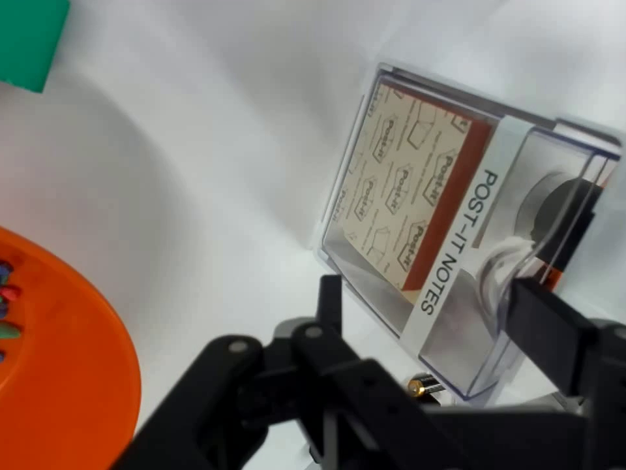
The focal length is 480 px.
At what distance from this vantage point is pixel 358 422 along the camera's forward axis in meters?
0.085

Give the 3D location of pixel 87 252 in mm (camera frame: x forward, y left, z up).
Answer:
(215, 98, -8)

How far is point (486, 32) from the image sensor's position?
0.267 m

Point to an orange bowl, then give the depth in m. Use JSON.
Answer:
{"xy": [77, 365], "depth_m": 0.198}

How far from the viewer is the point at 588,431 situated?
7.7 cm

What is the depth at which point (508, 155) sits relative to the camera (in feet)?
0.551

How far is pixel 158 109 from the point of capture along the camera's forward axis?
20.1cm

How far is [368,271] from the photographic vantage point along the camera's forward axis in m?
0.231

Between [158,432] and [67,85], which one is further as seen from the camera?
[67,85]

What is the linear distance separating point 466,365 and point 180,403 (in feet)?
0.399

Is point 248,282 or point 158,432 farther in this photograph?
point 248,282

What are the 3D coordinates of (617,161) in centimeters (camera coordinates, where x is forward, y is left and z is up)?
(14.8, -9.8, 2.4)

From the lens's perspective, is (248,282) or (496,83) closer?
(248,282)

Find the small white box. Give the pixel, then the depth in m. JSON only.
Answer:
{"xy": [467, 229], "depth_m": 0.182}

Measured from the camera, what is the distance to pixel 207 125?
21.4 cm

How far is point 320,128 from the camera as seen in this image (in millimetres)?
244

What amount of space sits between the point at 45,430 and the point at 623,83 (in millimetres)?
435

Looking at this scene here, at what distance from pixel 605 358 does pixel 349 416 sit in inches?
2.32

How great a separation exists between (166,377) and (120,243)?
0.092m
